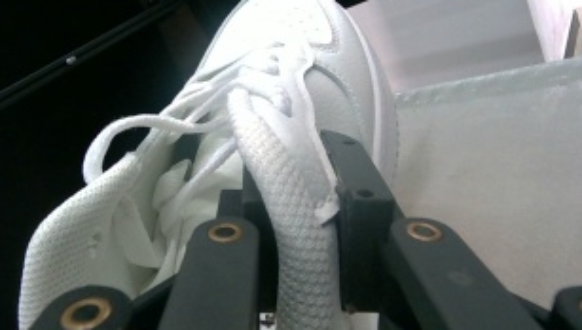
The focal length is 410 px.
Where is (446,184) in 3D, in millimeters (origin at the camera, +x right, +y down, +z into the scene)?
(99, 12, 272)

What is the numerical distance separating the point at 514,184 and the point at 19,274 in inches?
49.46

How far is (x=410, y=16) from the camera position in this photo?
162.2cm

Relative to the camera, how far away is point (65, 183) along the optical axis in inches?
45.40

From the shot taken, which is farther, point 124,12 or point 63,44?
point 124,12

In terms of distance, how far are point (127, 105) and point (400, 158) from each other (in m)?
1.138

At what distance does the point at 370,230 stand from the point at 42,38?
1266mm

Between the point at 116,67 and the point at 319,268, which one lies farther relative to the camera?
the point at 116,67

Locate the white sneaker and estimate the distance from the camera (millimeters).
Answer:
[281, 57], 134 millimeters

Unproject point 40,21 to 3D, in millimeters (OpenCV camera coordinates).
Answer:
(-691, -395, 1067)

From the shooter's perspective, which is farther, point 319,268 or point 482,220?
point 482,220

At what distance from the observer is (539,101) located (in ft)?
0.950

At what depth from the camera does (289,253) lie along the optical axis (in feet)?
0.268

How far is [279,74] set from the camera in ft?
0.411

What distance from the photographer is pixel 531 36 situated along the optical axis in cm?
146.9

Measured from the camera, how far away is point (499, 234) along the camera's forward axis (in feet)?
0.725

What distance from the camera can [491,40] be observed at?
1535mm

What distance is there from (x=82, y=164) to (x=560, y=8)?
1971mm
